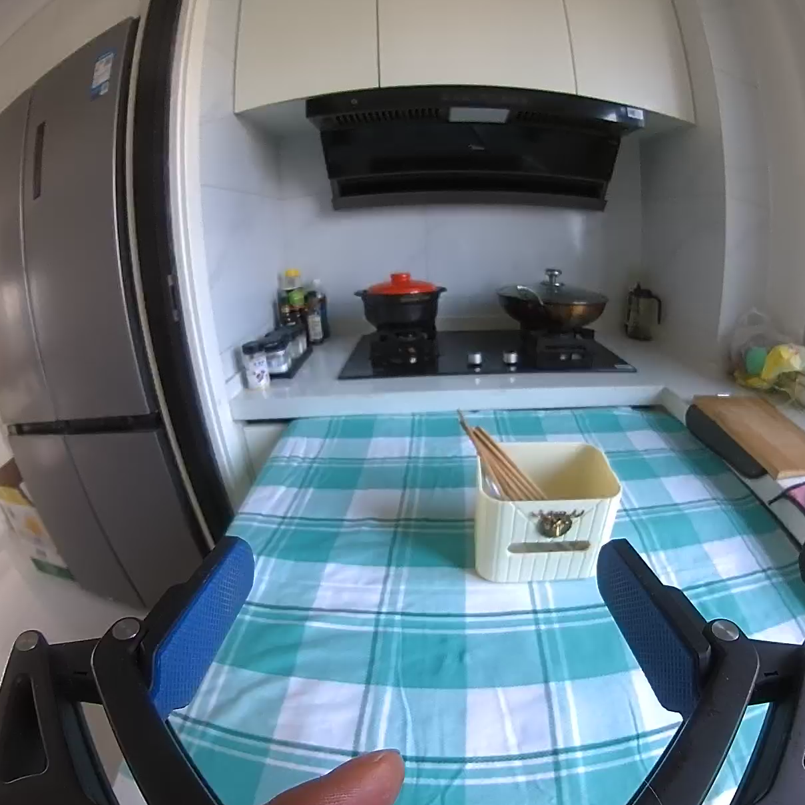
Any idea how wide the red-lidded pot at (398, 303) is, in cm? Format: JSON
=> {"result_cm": 20.1}
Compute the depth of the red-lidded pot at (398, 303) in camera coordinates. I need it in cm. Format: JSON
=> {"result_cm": 104.1}
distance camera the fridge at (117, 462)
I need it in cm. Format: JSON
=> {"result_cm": 90.0}
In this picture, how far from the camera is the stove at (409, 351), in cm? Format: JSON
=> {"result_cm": 110.2}
